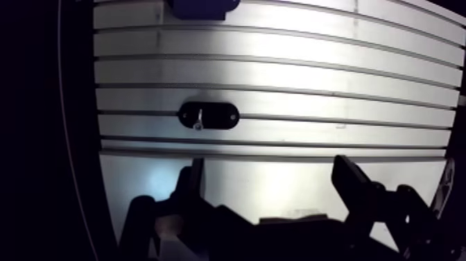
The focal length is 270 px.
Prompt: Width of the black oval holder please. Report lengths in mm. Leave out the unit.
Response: 45

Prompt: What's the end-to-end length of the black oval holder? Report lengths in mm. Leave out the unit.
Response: 107

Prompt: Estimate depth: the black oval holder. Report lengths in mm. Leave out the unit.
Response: 451

